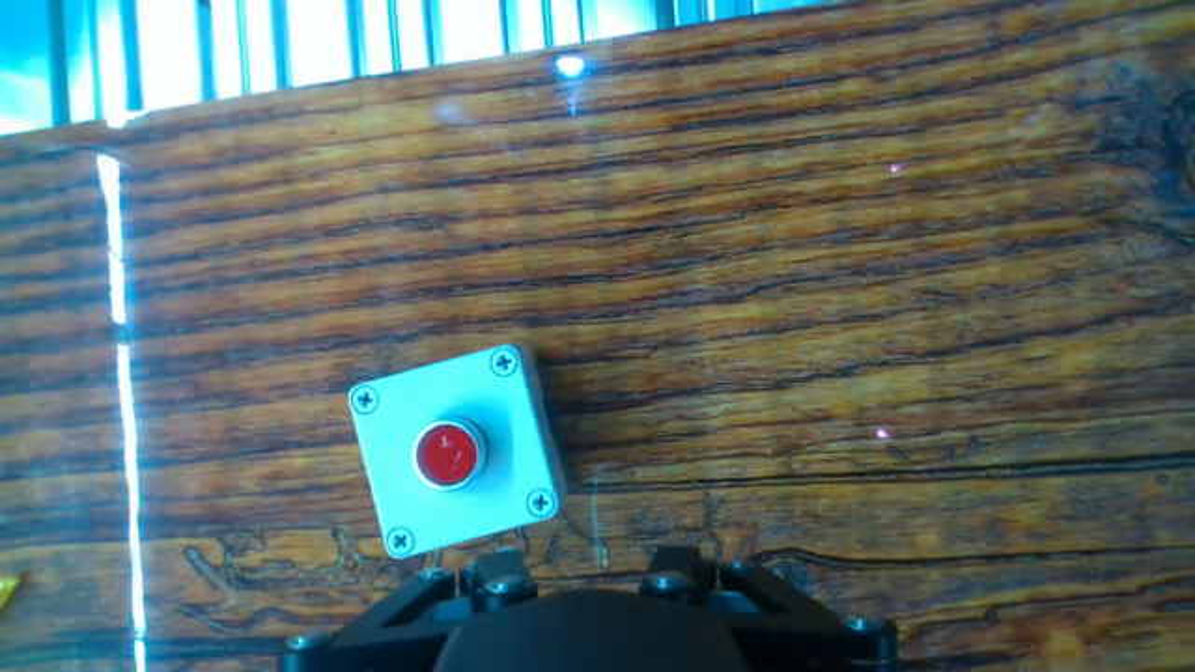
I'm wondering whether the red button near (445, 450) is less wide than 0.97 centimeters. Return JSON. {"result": false}
